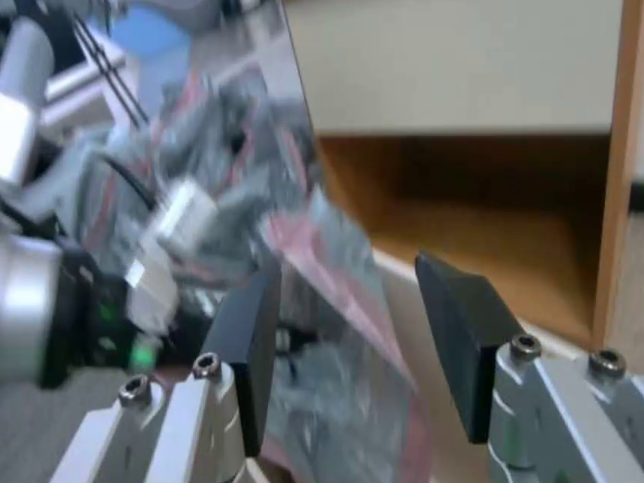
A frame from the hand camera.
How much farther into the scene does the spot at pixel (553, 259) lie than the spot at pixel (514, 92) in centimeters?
18.3 cm

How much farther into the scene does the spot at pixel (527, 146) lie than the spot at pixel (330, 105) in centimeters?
18.1 cm

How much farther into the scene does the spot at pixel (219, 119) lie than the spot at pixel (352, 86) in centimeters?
65.4 cm

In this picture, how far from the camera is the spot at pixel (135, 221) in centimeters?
97.0 cm

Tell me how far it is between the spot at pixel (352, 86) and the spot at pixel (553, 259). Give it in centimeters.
37.7 cm

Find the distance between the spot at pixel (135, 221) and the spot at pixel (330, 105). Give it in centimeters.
68.0 cm

